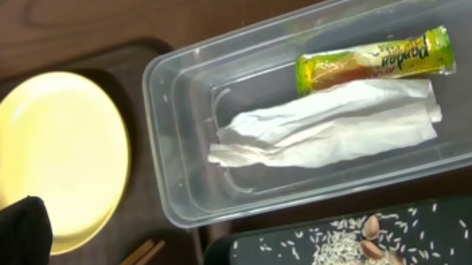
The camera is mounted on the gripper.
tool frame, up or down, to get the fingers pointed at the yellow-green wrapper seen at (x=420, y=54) Down
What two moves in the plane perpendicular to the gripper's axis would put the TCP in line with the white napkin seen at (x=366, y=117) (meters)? 0.086 m right; 0.108 m down
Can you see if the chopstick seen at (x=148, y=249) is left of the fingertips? Yes
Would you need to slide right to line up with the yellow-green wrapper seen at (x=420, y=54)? Yes
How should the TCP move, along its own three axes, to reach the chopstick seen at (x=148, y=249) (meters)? 0.110 m left; 0.256 m down; 0.242 m forward
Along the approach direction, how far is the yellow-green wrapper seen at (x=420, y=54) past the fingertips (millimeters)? 268 mm
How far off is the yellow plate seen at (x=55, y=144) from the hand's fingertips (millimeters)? 439 mm
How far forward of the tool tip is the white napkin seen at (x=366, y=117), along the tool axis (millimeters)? 242 mm
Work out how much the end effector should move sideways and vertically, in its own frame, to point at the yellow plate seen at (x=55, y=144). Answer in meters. 0.224 m left; 0.191 m down
